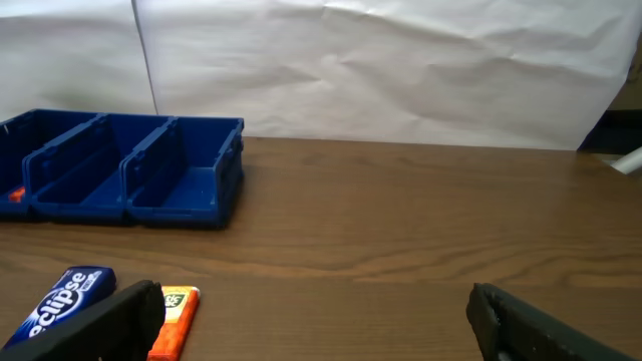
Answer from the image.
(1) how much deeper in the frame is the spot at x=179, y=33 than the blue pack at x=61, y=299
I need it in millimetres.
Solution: 252
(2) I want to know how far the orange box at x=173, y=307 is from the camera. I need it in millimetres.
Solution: 257
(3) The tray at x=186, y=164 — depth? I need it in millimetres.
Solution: 447
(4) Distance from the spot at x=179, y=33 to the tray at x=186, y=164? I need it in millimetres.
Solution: 211
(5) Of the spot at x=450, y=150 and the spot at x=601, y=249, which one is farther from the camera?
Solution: spot at x=450, y=150
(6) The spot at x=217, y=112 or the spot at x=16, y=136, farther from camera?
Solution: spot at x=217, y=112
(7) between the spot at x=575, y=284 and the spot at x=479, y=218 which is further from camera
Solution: spot at x=479, y=218
